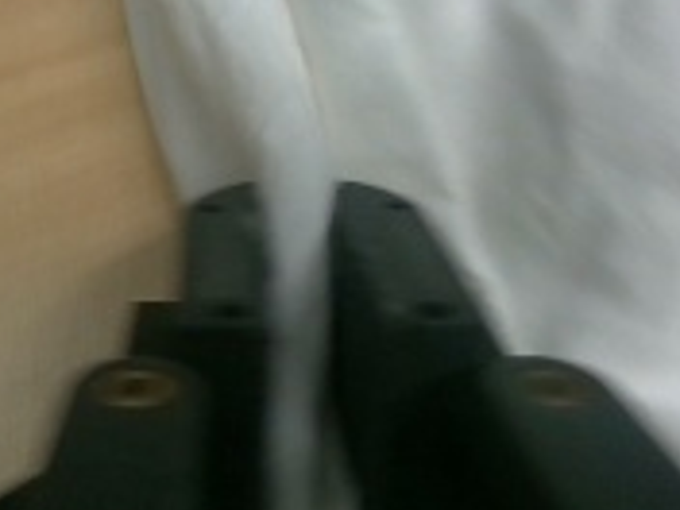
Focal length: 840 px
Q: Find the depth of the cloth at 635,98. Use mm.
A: 125
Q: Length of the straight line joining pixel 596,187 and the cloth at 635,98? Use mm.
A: 17
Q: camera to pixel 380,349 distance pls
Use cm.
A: 8.0
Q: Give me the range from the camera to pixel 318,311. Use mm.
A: 97
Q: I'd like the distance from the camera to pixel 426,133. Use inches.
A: 4.8
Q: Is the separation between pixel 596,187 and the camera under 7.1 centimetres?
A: no
